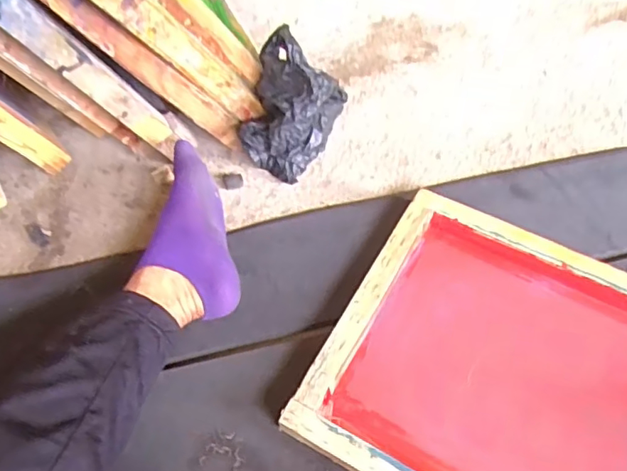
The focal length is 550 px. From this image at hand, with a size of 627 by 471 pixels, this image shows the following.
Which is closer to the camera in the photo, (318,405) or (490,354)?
(318,405)

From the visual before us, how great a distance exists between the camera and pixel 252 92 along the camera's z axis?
780 millimetres

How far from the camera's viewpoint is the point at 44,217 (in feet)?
2.50

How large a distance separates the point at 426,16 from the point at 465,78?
16.8 centimetres

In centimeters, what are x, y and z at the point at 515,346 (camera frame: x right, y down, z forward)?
(24.0, 13.1, 65.3)

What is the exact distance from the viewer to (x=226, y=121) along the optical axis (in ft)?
2.52

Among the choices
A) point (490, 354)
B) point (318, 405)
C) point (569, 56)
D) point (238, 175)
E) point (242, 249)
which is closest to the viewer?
point (318, 405)

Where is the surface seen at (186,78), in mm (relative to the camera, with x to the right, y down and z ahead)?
(-157, -194, 682)

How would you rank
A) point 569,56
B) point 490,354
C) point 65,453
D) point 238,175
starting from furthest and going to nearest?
point 569,56 > point 238,175 > point 490,354 > point 65,453

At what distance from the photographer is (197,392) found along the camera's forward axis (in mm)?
611

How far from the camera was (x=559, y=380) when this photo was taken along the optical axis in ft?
2.04

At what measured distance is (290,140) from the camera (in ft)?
2.45

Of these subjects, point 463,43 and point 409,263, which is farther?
point 463,43

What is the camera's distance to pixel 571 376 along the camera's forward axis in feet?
2.03

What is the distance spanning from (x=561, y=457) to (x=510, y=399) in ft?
0.25

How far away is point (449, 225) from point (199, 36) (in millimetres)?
403

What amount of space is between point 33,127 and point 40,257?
0.17 meters

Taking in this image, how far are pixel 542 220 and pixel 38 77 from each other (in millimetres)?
653

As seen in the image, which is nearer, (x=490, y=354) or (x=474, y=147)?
(x=490, y=354)

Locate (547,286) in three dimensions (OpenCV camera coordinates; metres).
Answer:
(0.289, 0.063, 0.681)

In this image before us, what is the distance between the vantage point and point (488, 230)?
690mm

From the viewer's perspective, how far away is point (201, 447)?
589 mm

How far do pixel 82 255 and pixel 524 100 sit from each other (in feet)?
2.29
